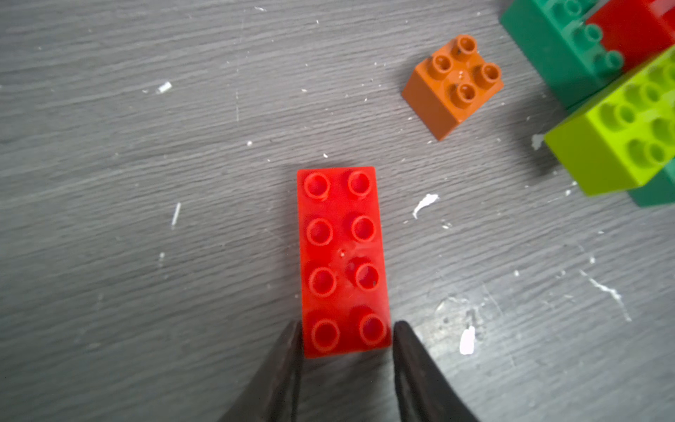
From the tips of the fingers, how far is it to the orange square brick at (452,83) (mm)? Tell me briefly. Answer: Around 113 millimeters to the orange square brick at (452,83).
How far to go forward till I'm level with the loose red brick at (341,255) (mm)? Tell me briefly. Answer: 6 millimeters forward.
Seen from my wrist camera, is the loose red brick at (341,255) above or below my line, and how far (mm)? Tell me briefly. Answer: Moving 33 millimeters up aligns it.
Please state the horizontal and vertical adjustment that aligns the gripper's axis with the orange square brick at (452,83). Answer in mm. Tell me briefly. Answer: You'd move 49 millimeters right and 85 millimeters up.
